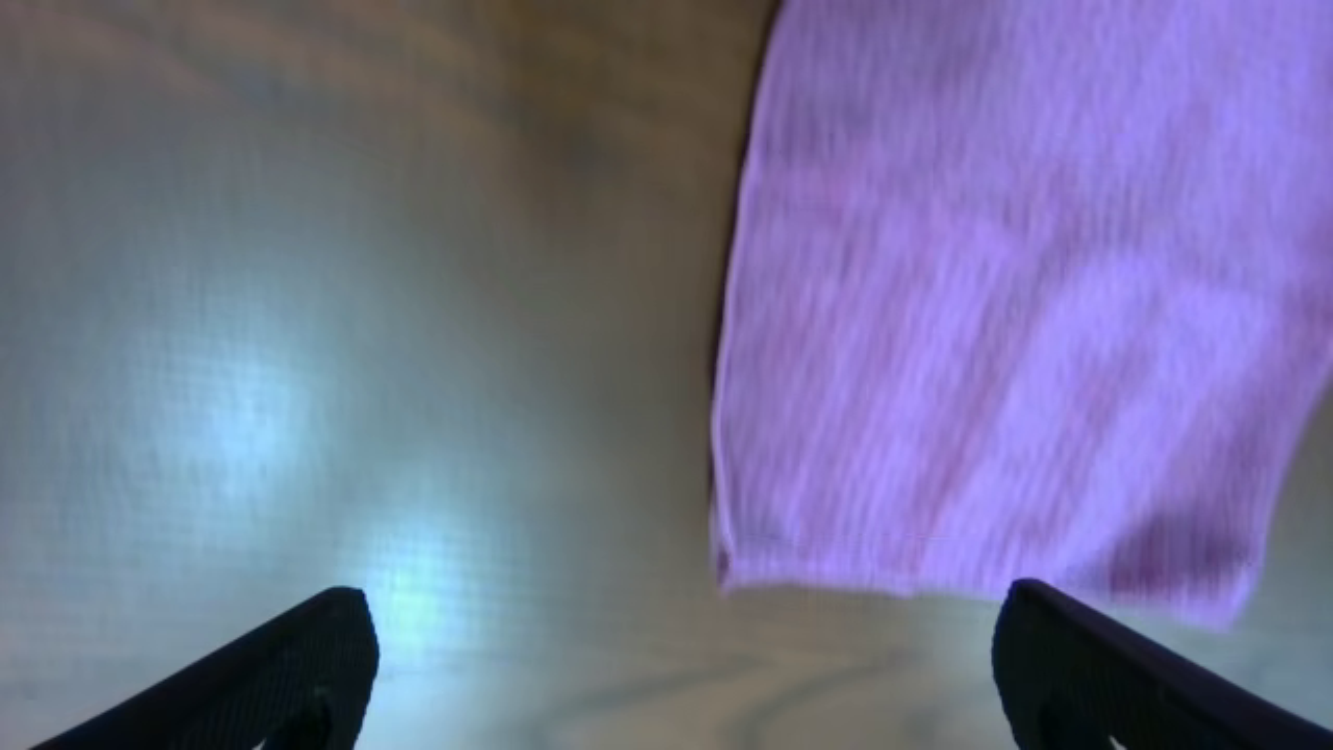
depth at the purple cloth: 26.0 centimeters.
